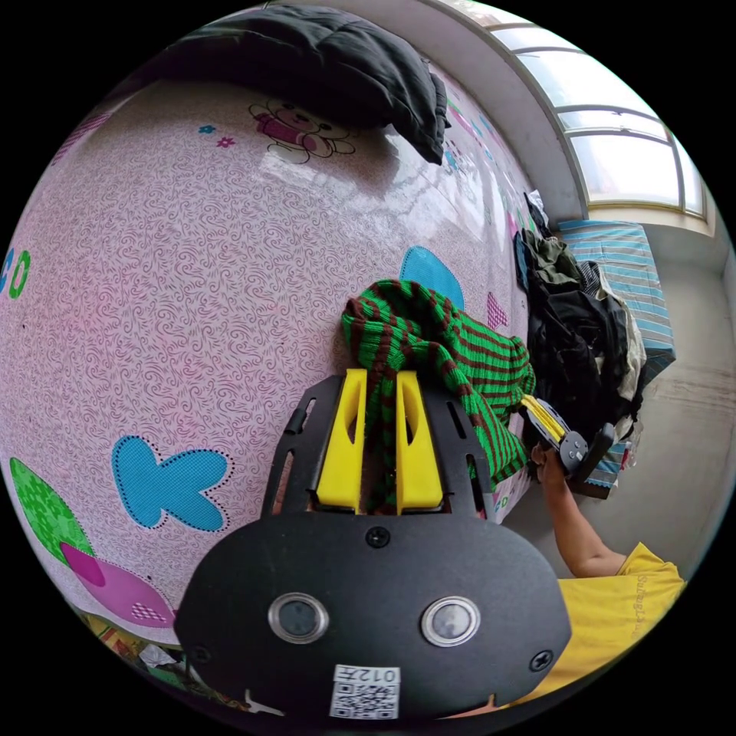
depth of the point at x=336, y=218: 17.5 centimetres.
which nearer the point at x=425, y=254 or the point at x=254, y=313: The point at x=254, y=313.
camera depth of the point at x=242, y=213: 12.6 centimetres.
